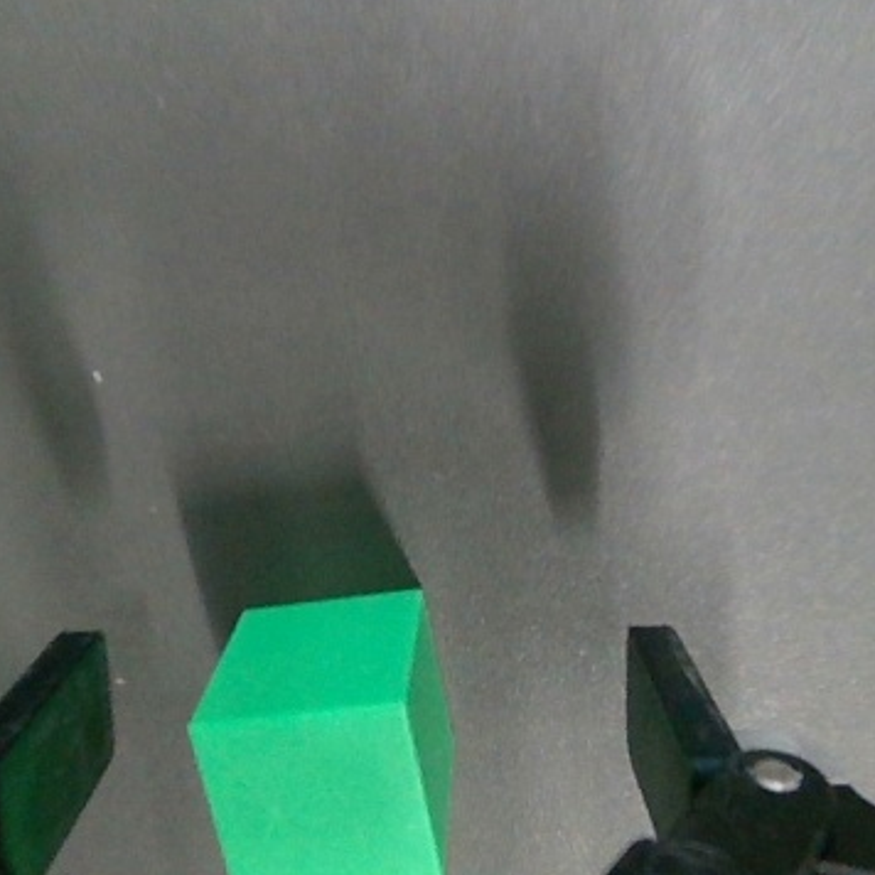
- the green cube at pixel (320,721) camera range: 15 centimetres
